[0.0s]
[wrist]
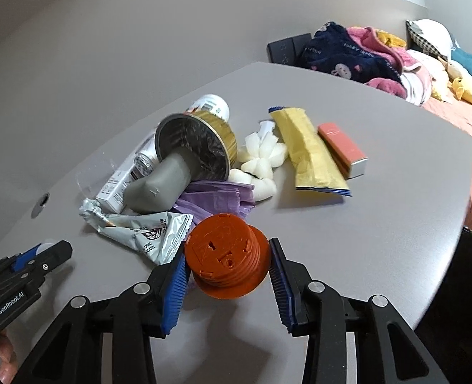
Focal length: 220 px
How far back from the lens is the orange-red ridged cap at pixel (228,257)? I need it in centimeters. around 9.7 centimetres
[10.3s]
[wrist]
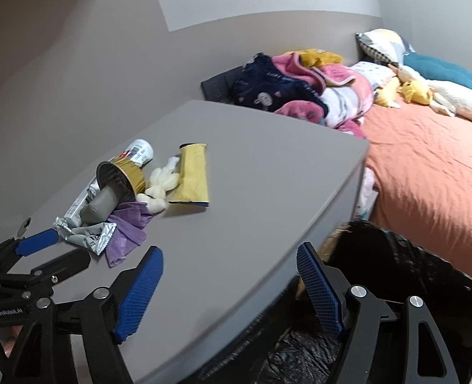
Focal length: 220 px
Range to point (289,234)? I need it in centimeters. around 21.4 centimetres
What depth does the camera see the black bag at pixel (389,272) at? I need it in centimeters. around 26.7 centimetres
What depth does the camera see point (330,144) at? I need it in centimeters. around 30.1 centimetres
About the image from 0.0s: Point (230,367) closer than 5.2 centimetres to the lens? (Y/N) N
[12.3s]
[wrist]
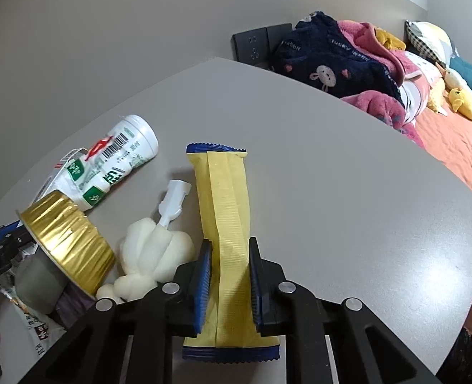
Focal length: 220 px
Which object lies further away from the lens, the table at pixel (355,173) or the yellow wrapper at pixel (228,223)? the table
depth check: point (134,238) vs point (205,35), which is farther point (205,35)
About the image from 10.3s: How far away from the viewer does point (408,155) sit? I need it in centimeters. around 61.8 centimetres
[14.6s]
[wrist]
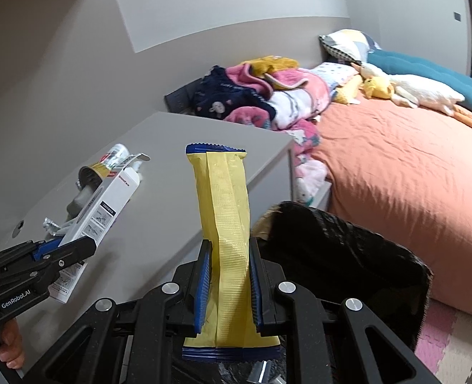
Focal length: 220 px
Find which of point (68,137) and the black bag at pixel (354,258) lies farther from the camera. point (68,137)
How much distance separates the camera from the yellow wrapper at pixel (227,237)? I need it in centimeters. around 10.8 centimetres
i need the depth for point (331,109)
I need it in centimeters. around 100.5 centimetres
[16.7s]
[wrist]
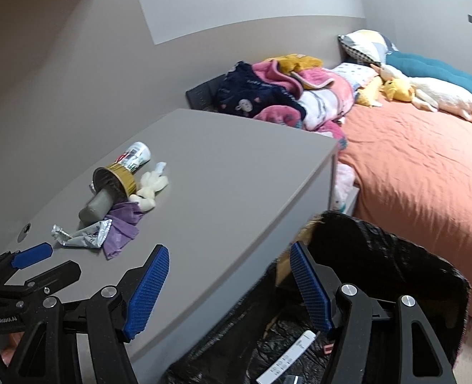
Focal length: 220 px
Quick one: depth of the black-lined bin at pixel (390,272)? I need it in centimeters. around 27.7 centimetres
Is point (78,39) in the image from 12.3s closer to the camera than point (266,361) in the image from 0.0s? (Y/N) N
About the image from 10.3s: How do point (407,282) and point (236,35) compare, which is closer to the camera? point (407,282)
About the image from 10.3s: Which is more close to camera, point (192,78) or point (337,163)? point (337,163)
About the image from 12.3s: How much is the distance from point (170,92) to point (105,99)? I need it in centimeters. around 11.8 centimetres
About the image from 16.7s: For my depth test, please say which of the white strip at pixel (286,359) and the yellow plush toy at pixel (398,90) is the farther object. the yellow plush toy
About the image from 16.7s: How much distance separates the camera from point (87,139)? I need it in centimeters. around 47.0 centimetres
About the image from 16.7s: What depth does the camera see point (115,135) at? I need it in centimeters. around 52.6 centimetres
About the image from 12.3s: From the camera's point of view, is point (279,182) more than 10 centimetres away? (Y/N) Y
